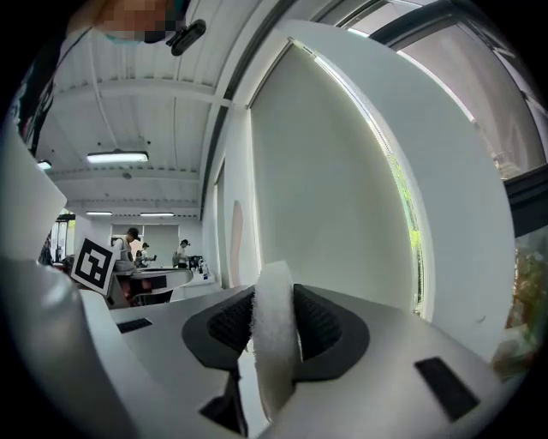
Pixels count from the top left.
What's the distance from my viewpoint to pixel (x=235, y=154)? 0.956 meters
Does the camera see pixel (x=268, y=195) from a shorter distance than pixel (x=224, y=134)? yes
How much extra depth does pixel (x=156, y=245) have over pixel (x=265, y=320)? 4.079 meters
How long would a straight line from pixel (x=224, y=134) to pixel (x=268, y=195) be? 1.314 meters
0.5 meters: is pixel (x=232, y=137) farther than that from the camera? yes
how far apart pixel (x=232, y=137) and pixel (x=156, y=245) 5.771 meters
